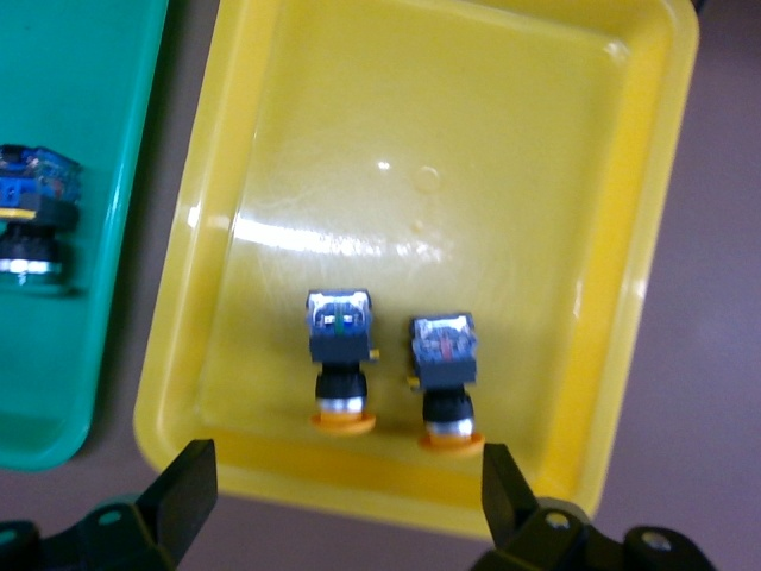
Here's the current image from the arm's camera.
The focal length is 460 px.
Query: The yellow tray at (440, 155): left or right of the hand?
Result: right
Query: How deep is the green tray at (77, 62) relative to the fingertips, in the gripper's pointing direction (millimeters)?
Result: 128
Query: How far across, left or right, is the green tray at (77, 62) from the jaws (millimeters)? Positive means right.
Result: -168
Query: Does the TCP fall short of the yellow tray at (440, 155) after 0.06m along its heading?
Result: yes
